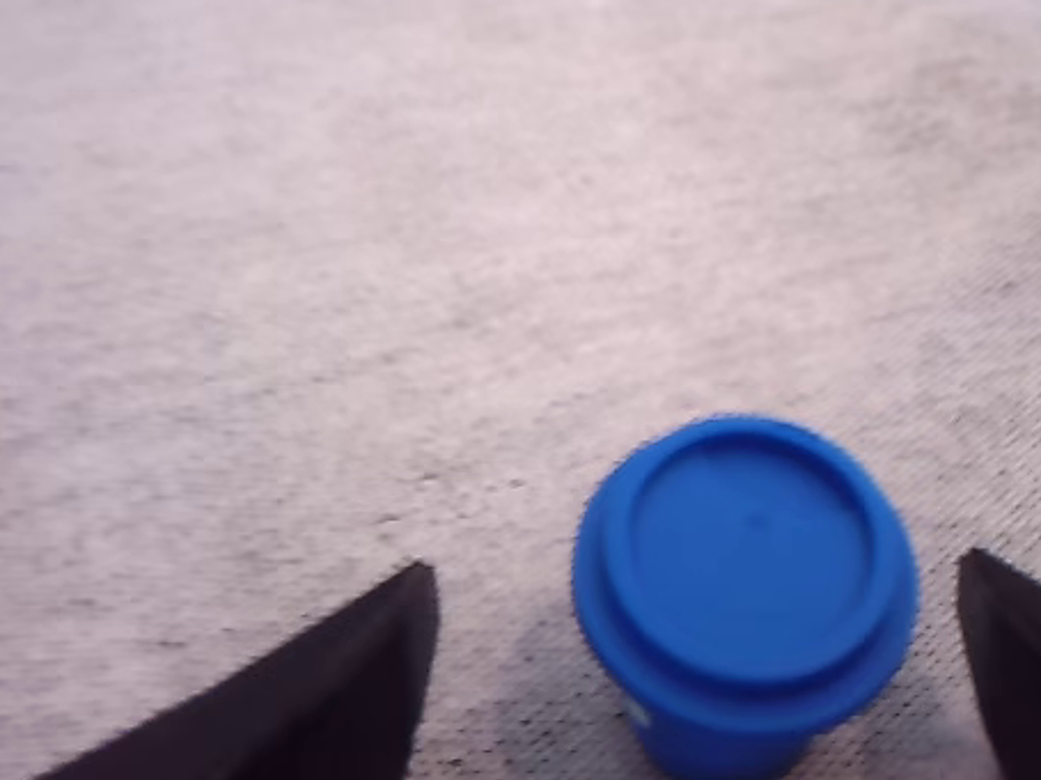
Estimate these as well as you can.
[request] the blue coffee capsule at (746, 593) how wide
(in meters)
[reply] It's about 0.034 meters across.
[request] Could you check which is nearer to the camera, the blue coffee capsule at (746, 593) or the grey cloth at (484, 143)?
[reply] It's the blue coffee capsule.
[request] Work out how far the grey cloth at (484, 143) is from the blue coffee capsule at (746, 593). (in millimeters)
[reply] Straight line: 129 millimeters.
